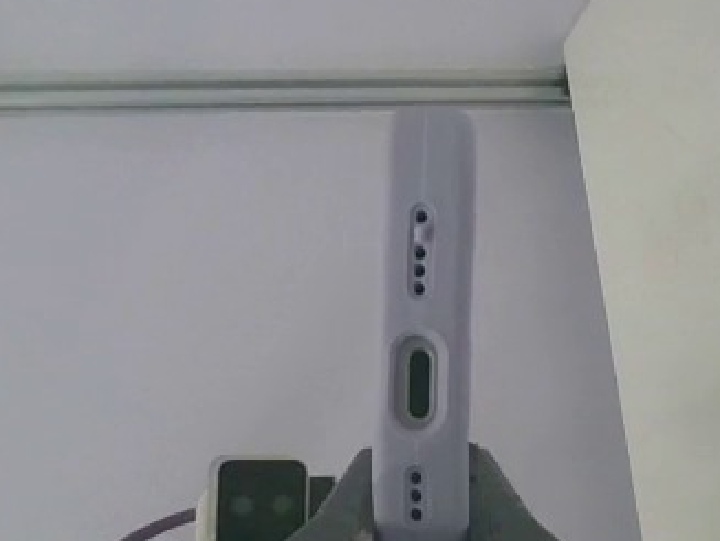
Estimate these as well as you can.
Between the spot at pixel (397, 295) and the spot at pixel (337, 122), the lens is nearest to the spot at pixel (397, 295).
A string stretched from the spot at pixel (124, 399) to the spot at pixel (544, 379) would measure forty centimetres.
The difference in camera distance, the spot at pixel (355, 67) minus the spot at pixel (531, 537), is seventy-eight centimetres.
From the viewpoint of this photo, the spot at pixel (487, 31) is eighty-four centimetres away.
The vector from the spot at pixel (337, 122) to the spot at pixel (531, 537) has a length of eighty-one centimetres.
